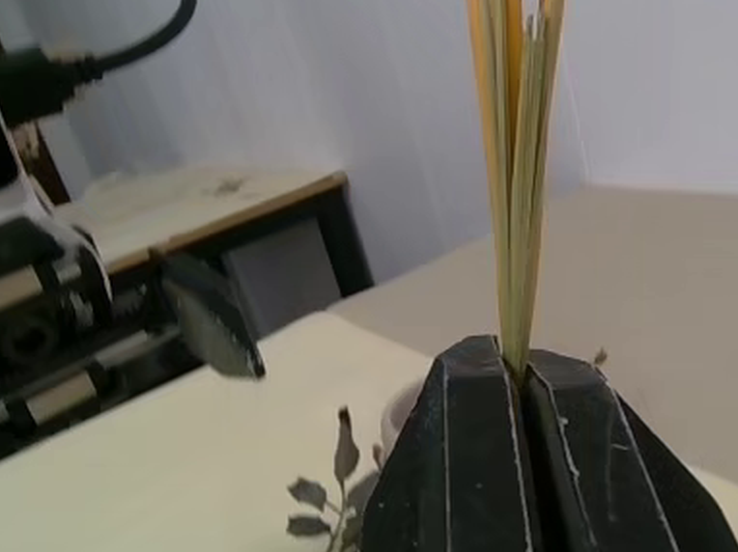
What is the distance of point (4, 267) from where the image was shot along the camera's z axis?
0.726 ft

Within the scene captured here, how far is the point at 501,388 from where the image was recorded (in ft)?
0.25

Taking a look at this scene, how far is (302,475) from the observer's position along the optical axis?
0.50 m

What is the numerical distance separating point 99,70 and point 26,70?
0.102ft

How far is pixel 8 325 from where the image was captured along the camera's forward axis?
0.22m

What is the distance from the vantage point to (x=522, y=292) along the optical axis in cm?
8.3

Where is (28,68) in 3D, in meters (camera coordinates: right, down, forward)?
(-0.098, -0.060, 0.232)

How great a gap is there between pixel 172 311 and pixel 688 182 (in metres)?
0.70

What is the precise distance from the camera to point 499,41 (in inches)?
3.15

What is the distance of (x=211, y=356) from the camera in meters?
0.21

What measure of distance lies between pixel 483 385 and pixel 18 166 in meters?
0.20

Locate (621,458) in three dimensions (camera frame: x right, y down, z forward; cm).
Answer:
(2.3, 1.7, 6.7)

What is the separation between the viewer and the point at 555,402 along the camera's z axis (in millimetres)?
74

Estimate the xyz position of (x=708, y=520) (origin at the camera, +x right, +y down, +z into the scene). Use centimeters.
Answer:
(2.9, 2.1, 6.3)

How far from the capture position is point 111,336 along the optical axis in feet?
0.80
